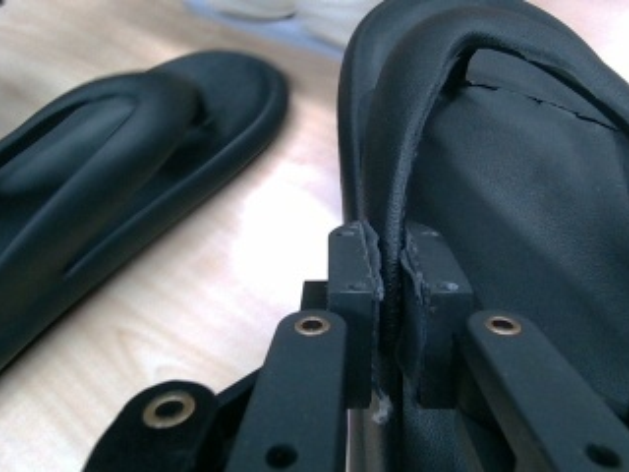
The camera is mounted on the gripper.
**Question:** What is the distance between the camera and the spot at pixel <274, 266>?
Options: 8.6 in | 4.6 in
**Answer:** 8.6 in

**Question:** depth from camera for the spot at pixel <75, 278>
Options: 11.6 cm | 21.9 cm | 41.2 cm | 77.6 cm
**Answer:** 21.9 cm

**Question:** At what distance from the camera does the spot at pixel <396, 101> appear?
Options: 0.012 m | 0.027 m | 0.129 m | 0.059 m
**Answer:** 0.129 m

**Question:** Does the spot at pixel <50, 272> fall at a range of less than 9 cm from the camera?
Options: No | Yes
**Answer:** No

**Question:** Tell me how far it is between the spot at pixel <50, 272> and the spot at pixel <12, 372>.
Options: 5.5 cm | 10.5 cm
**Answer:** 5.5 cm

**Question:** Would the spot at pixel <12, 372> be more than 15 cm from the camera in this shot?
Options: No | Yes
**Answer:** Yes

